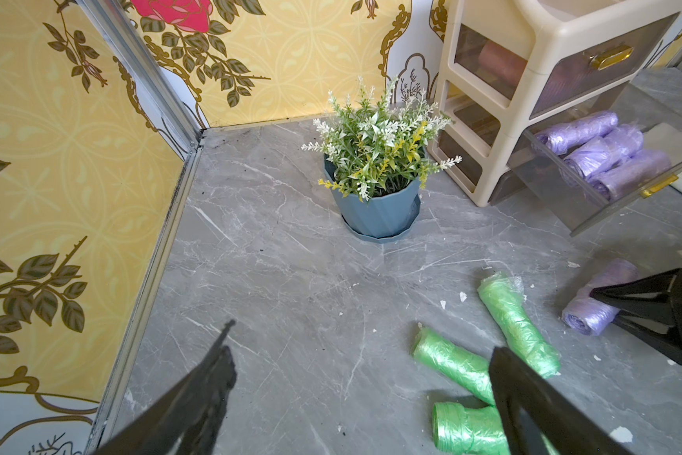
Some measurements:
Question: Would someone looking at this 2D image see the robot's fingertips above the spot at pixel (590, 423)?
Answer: Yep.

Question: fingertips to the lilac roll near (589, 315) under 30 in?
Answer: Yep.

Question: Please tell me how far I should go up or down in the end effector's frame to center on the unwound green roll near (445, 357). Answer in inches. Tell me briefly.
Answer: It's 7.1 in down.

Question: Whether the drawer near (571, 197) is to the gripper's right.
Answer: Yep.

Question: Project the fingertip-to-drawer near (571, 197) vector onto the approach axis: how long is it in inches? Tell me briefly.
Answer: 8.1 in in the pointing direction.

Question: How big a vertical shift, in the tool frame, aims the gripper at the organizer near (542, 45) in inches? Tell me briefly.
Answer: 4.2 in up in the wrist view.

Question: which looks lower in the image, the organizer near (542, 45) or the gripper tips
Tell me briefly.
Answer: In the image, the gripper tips appear lower than the organizer near (542, 45).

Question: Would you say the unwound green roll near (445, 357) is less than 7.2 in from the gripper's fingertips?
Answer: Nope.

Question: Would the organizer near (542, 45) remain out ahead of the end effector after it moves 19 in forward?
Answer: Nope.

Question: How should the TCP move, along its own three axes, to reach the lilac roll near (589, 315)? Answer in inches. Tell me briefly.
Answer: It's 10.3 in right, 5.6 in down and 6.0 in forward.

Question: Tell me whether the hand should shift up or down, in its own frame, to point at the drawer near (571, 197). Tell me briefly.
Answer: Move down.

